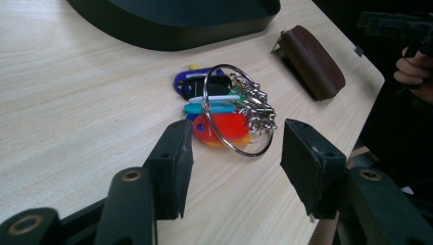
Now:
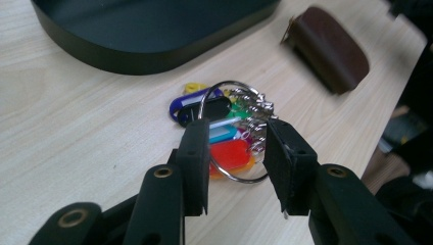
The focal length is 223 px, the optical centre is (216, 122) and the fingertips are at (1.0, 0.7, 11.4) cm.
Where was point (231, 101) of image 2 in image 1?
[231, 82]
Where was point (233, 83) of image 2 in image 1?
[233, 68]
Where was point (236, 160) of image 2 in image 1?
[235, 132]
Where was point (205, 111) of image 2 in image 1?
[208, 85]
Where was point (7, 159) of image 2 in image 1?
[6, 92]
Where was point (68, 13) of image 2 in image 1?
out of view
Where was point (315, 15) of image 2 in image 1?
[302, 32]
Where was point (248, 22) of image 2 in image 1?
[246, 28]
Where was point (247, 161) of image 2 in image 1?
[244, 136]
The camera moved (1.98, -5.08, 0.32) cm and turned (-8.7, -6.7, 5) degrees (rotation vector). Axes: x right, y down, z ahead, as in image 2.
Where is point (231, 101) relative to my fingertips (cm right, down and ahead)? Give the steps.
Match in image 1: (231, 82)
Lens distortion: small
With the camera's turn undone = (231, 82) rotated by (8.7, 6.7, -5) degrees = (253, 43)
Disparity in y = 43 - 101 = -58 px
Pixels from centre = 43 - 122 = -79 px
Depth = (focal length * move down - pixels from centre * move ahead) / disparity = (223 * (-5.08) - (-79) * 0.32) / (-58) = (-1132.84 - (-25.28)) / (-58) = -1107.56 / (-58) = 19.1 cm
Right of the camera = (x - centre x) * depth / focal length = (231 - 216) * 19.1 / 223 = 1.3 cm
Down from the camera = (y - centre y) * depth / focal length = (101 - 122) * 19.1 / 223 = -1.8 cm
Offset = (right, down, depth) - fingertips = (1.3, -1.8, 19.1) - (1.0, 0.7, 11.4) = (0.3, -2.5, 7.7) cm
Between the fingers? no
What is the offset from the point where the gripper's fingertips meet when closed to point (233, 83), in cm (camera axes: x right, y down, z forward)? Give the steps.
Match in image 1: (233, 68)
Lens distortion: small
With the camera's turn undone = (233, 68) rotated by (8.7, 6.7, -5) degrees = (254, 27)
Disparity in y = 27 - 83 = -56 px
Pixels from centre = 27 - 122 = -95 px
Depth = (focal length * move down - pixels from centre * move ahead) / disparity = (223 * (-5.08) - (-95) * 0.32) / (-56) = (-1132.84 - (-30.4)) / (-56) = -1102.44 / (-56) = 19.7 cm
Right of the camera = (x - centre x) * depth / focal length = (233 - 216) * 19.7 / 223 = 1.5 cm
Down from the camera = (y - centre y) * depth / focal length = (83 - 122) * 19.7 / 223 = -3.4 cm
Offset = (right, down, depth) - fingertips = (1.5, -3.4, 19.7) - (1.0, 0.7, 11.4) = (0.5, -4.1, 8.3) cm
Between the fingers? no
